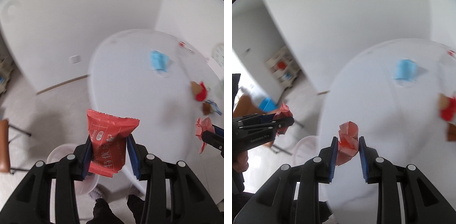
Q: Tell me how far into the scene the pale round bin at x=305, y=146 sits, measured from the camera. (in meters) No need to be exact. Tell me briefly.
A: 0.61 metres.
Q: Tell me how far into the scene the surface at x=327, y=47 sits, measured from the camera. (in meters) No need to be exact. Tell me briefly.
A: 1.01 metres.
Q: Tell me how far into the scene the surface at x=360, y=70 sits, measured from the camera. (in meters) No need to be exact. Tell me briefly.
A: 0.43 metres.
